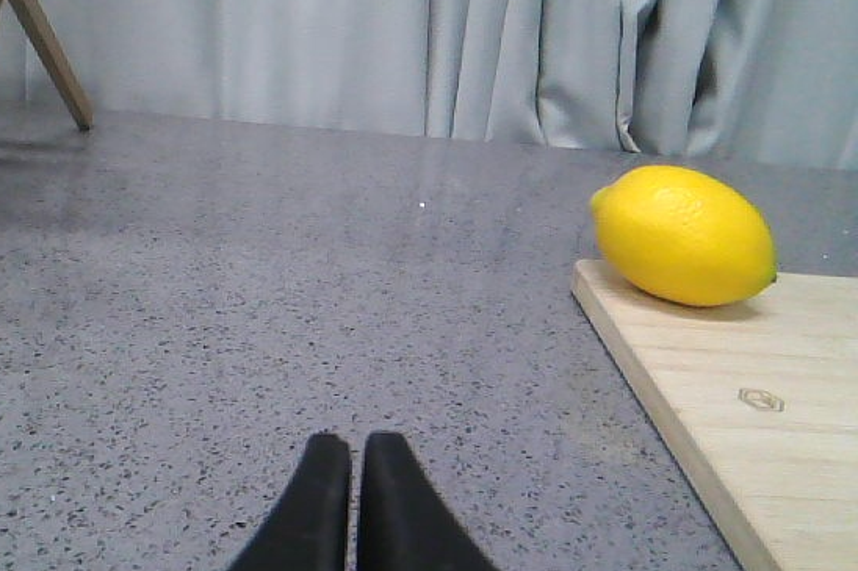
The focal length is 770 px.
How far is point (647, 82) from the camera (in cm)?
72.5
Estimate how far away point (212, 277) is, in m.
0.42
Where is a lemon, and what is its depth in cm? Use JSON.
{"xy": [683, 235], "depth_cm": 36.3}
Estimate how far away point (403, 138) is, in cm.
72.4
